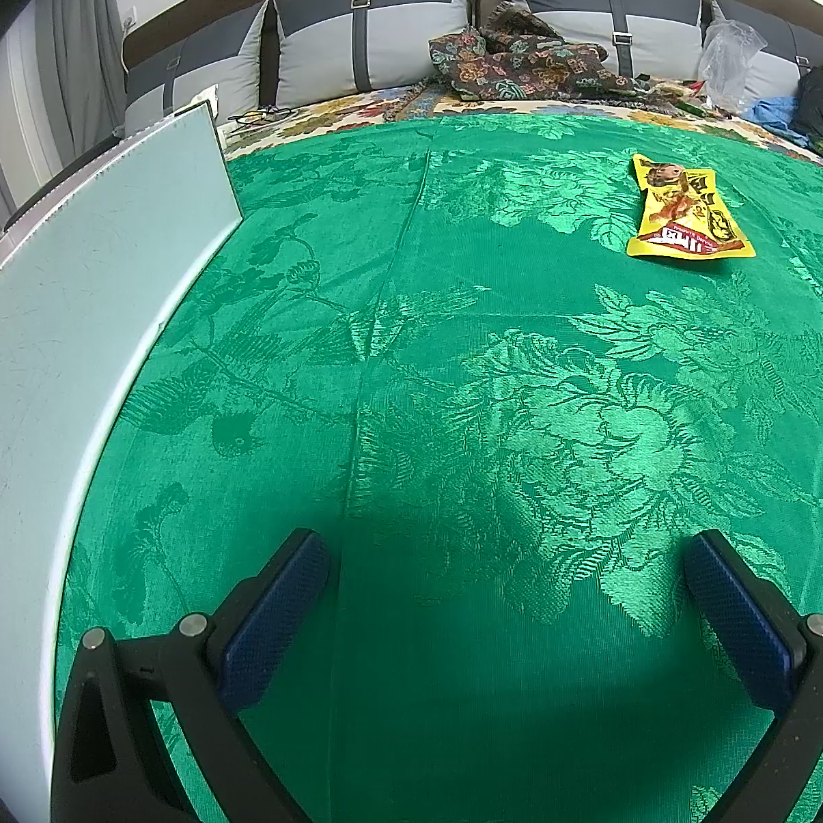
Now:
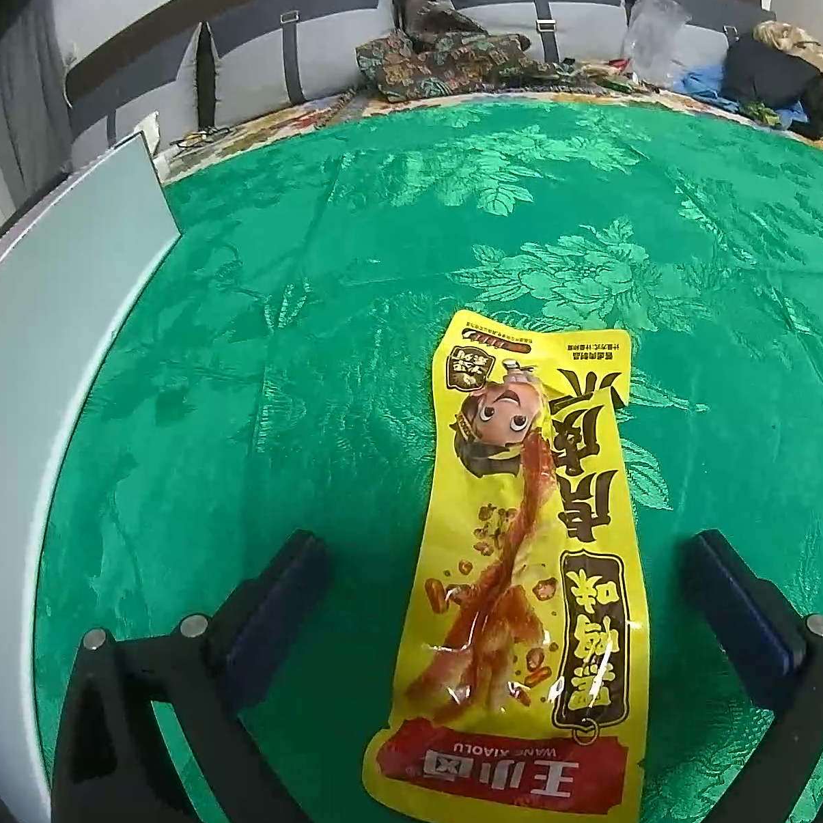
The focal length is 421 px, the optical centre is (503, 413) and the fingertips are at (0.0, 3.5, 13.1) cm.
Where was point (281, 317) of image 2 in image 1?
[373, 342]
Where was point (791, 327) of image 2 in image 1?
out of view
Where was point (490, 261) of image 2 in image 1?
[615, 308]
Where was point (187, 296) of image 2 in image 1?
[252, 295]
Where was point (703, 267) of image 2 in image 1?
[817, 339]
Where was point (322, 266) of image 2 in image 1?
[419, 284]
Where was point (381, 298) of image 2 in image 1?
[496, 338]
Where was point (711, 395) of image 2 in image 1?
out of view
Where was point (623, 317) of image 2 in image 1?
[753, 393]
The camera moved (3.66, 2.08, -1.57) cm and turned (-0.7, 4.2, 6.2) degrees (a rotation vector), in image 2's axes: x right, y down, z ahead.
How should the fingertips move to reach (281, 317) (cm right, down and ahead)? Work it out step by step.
Same point in image 1: (373, 342)
Lens distortion: too large to triangulate
Depth ≈ 17.2 cm
Right of the camera ≈ -10.3 cm
Down from the camera ≈ -4.5 cm
Offset = (right, down, depth) − fingertips = (-10.3, -4.5, 17.2) − (0.0, 3.5, 13.1) = (-10.3, -8.0, 4.1) cm
Between the fingers? no
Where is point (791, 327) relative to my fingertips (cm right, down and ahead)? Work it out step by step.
Same point in image 1: out of view, so can't triangulate
Depth ≈ 16.7 cm
Right of the camera ≈ 14.0 cm
Down from the camera ≈ -4.2 cm
Offset = (right, down, depth) − fingertips = (14.0, -4.2, 16.7) − (0.0, 3.5, 13.1) = (14.0, -7.7, 3.6) cm
Between the fingers? no
